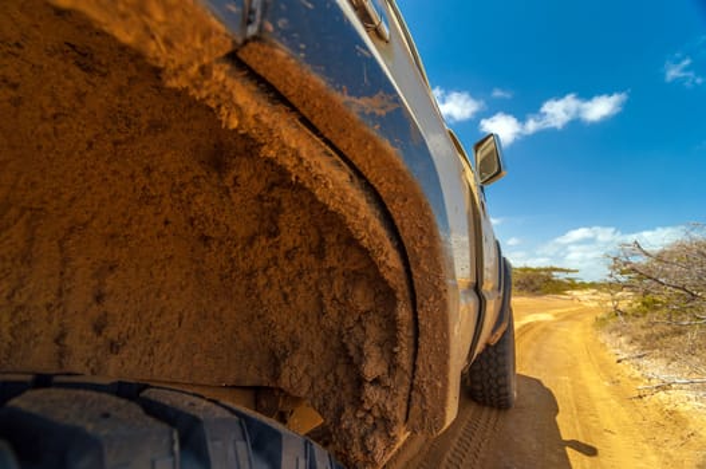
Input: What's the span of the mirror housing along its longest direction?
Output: 22 cm.
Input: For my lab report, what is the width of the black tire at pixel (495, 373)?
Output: 28 cm.
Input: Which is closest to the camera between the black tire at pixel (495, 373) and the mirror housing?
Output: The mirror housing.
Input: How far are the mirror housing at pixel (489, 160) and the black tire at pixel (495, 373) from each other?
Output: 131 cm.
